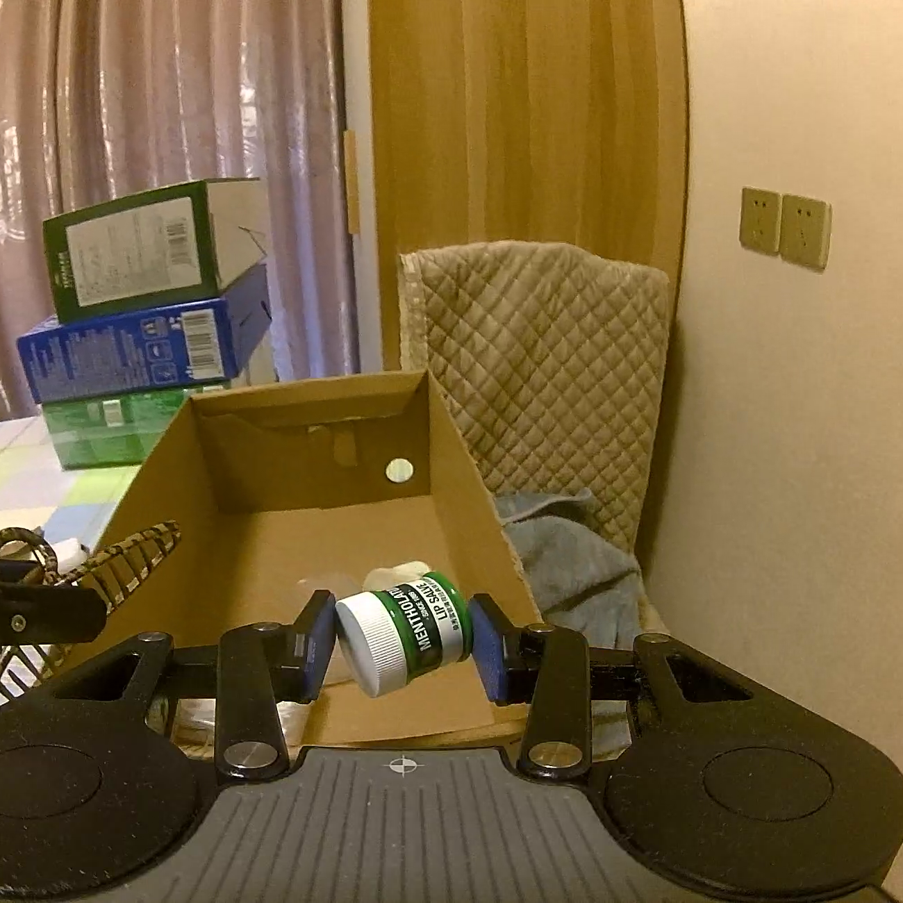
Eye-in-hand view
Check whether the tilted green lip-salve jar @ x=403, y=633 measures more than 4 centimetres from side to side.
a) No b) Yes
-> a)
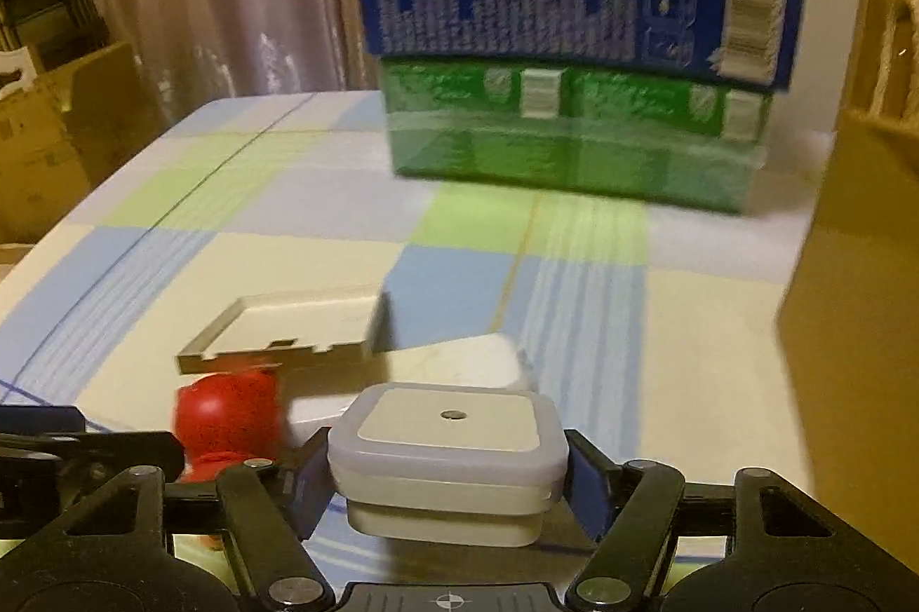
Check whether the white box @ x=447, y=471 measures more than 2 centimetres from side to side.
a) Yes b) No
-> a)
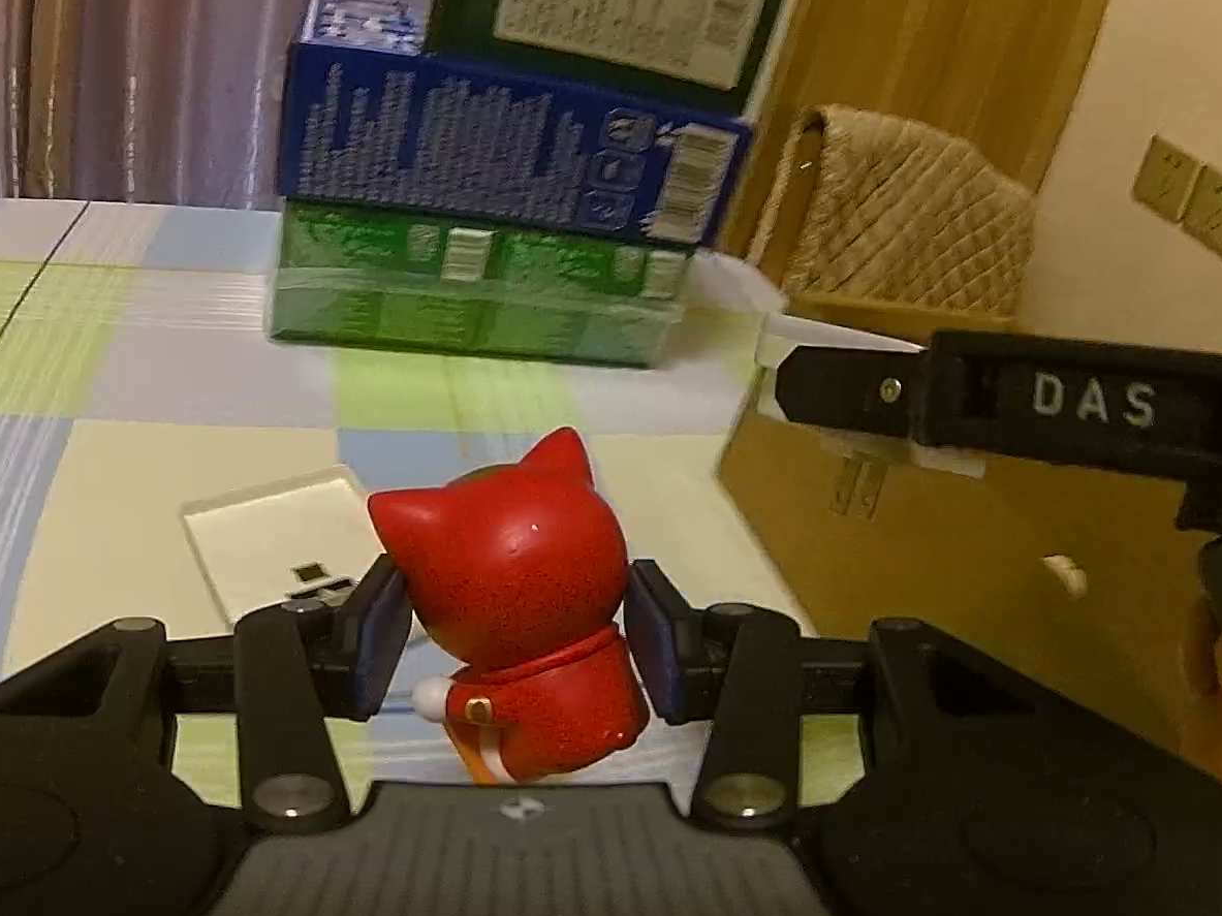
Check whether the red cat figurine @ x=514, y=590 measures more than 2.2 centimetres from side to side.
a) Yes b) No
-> a)
